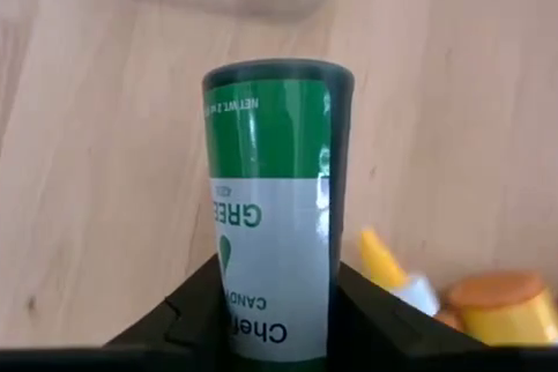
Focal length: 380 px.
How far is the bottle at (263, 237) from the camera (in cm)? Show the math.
Real size ~ 2.5 cm
Opposite edges: (216, 237), (340, 237)
Size in the image = 340 - 216 = 124 px
Distance from the camera = focal length * real size / size in the image = 380 * 2.5 / 124 = 7.7 cm
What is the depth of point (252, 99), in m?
0.07
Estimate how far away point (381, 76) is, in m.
0.18
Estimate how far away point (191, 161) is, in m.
0.17
